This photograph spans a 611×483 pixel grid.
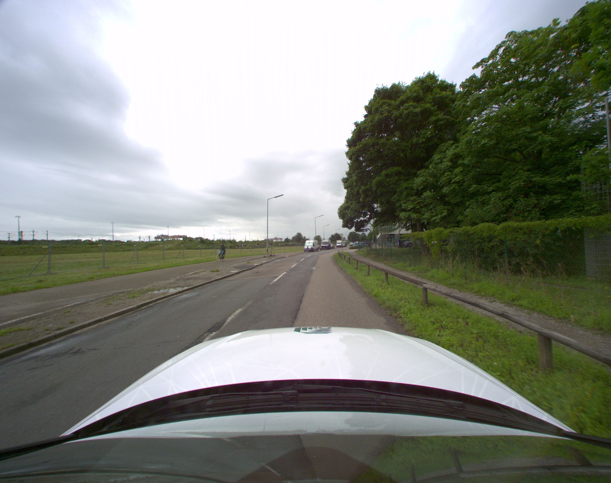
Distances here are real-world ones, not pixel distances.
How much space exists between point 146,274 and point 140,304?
8184 mm

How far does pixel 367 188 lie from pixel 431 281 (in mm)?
10807

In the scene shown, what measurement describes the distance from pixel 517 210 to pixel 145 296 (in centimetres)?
1430

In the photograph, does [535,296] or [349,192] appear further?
[349,192]

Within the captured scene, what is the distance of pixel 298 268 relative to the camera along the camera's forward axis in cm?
1435

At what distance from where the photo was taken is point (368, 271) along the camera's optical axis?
10.9 m

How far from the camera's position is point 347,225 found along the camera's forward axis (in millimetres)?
25519

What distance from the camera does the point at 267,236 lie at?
32437mm

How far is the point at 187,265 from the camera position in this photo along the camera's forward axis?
18.9m

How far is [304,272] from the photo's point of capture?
12267 mm

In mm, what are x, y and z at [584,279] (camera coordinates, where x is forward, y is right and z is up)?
(7909, 9521, -1356)

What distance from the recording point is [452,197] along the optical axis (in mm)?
12297

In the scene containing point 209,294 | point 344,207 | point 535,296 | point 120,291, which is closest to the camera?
point 535,296

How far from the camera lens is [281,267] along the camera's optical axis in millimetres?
15836

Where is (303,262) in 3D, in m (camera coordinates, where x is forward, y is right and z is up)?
(19.29, -0.49, -1.86)

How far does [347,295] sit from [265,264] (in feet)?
52.7

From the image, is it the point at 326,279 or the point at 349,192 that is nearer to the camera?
the point at 326,279

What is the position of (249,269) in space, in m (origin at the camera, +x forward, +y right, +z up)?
(16.90, -4.48, -2.17)

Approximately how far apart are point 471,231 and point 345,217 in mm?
16711

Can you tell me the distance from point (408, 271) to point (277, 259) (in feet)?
59.7

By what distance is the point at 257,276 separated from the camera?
472 inches

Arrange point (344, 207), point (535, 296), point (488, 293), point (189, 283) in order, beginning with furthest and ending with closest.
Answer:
point (344, 207) > point (189, 283) > point (488, 293) > point (535, 296)

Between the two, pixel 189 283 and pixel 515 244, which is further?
pixel 189 283
